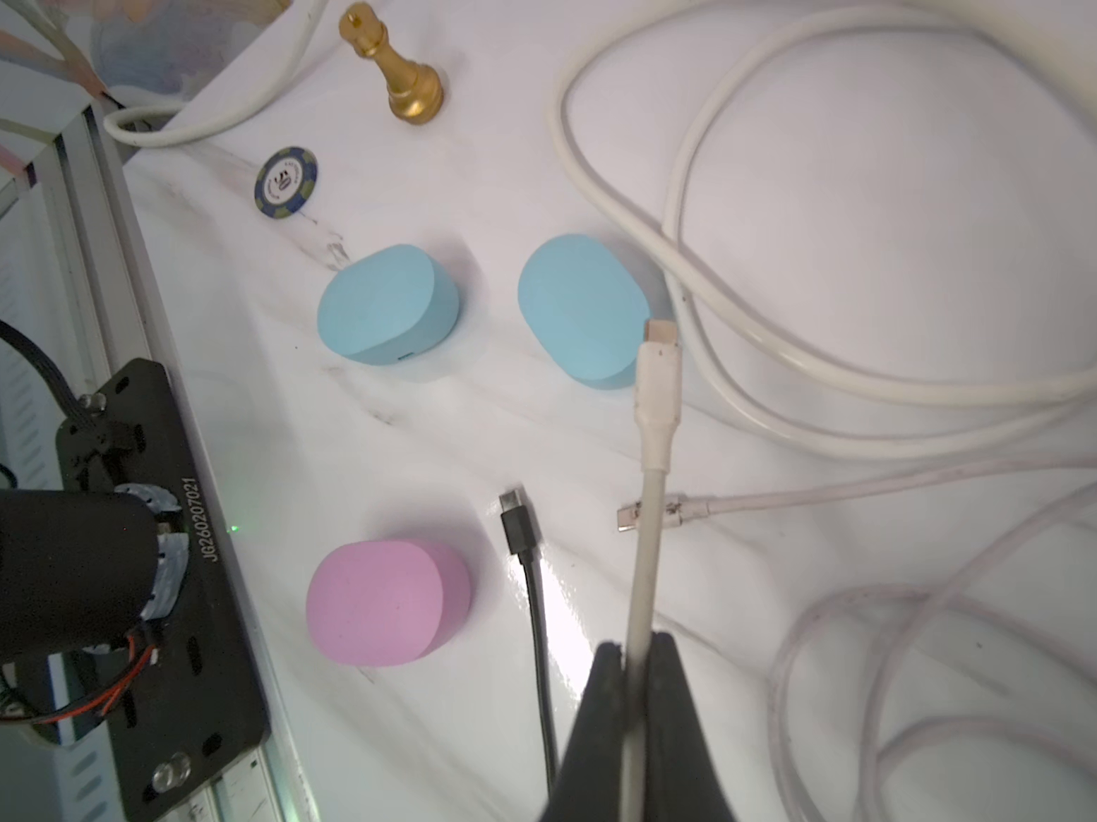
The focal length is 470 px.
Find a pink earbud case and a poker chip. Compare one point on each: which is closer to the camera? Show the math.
Pink earbud case: pixel (388, 600), depth ≈ 16.8 cm
Poker chip: pixel (284, 183), depth ≈ 25.9 cm
Comparison: 16.8 < 25.9
Answer: pink earbud case
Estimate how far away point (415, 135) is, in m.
0.242
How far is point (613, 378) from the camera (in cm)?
17.1
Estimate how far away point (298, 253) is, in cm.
24.7
